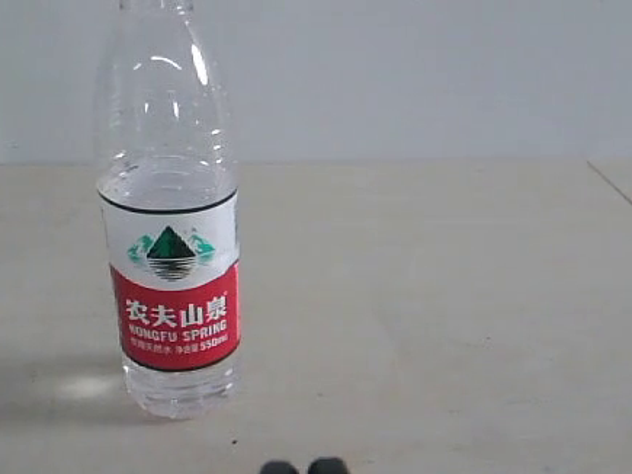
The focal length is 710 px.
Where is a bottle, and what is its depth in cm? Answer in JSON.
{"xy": [164, 156], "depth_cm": 30.1}
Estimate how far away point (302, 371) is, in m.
0.420
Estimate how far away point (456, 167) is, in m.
0.697
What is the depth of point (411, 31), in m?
0.640
